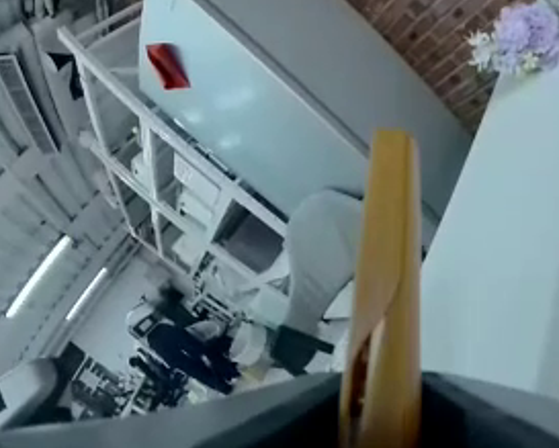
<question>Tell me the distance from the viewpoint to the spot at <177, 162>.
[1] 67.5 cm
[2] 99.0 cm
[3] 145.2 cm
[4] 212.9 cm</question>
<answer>[3] 145.2 cm</answer>
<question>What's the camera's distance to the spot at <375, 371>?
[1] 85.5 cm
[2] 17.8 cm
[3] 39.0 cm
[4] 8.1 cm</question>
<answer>[4] 8.1 cm</answer>
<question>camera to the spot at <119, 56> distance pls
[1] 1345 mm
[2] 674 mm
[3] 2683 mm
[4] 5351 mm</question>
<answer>[1] 1345 mm</answer>
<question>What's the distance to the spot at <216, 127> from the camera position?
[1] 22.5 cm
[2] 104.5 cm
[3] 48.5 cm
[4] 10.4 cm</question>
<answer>[2] 104.5 cm</answer>
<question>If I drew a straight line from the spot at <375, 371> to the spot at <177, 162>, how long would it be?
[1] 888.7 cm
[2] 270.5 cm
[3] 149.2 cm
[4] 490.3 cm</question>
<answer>[3] 149.2 cm</answer>
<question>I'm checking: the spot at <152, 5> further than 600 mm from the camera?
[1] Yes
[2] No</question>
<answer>[1] Yes</answer>
